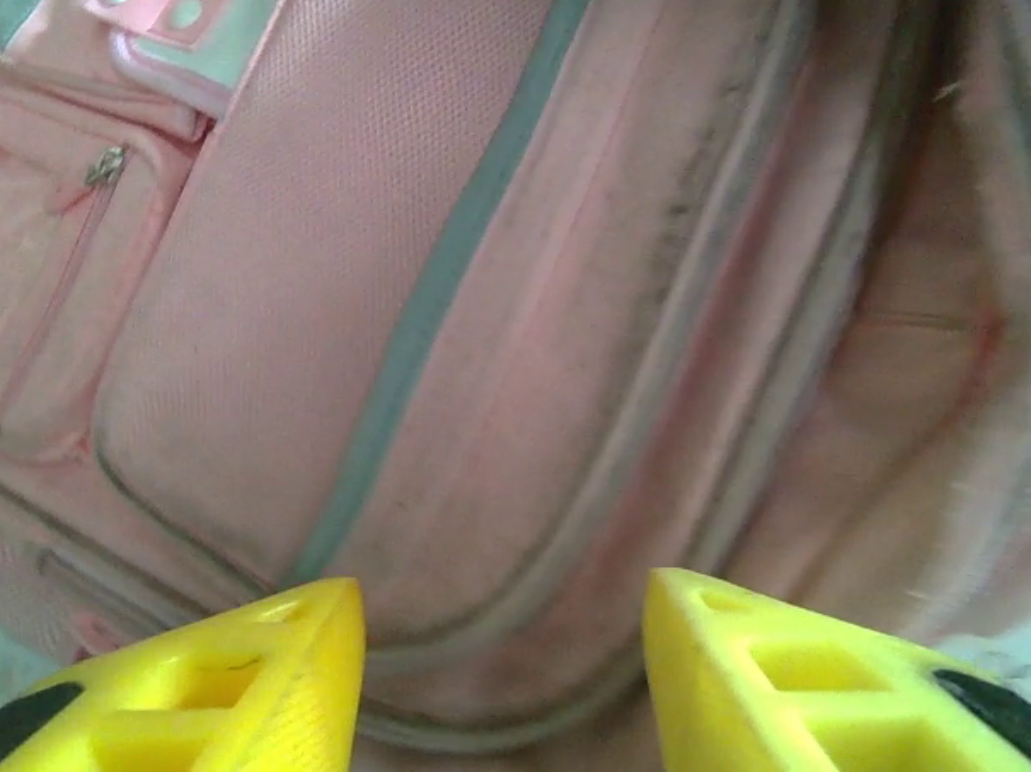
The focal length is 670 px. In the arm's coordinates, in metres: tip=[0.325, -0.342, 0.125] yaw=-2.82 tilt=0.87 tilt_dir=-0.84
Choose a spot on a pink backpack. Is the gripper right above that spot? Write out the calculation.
Pink backpack: at (488, 287)
Going straight down, the gripper lands at: (595, 600)
Offset right in the image ≈ -0.016 m
Offset up in the image ≈ 0.065 m
Image right, in the arm's axes = (cos(yaw), sin(yaw)) = (cos(-2.82), sin(-2.82)) = (-0.949, -0.316)
Image up, in the arm's axes = (-sin(yaw), cos(yaw)) = (0.316, -0.949)
Move = offset right × image right + offset up × image up = -0.016 × (-0.949, -0.316) + 0.065 × (0.316, -0.949) = (0.036, -0.057) m
Target = tip + move = (0.325, -0.342) + (0.036, -0.057) = (0.361, -0.399) m
Distance to move = √(0.036² + (-0.057)²) = 0.067 m
Lined up (within 0.02 m)? 0.067 ≥ 0.02, so no
